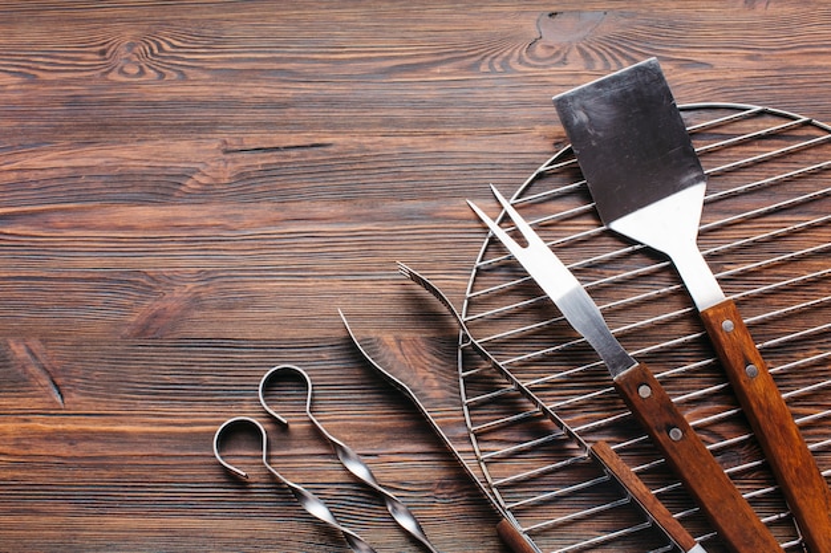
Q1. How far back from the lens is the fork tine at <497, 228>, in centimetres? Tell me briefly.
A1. The fork tine at <497, 228> is at a depth of 98.5 centimetres.

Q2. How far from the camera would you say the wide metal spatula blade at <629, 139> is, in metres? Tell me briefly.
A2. The distance between the lens and the wide metal spatula blade at <629, 139> is 1.001 metres.

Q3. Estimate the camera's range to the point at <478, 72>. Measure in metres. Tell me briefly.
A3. The depth of the point at <478, 72> is 1.068 metres.

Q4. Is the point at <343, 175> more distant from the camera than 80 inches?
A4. no

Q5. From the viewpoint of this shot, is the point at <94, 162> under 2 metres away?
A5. yes

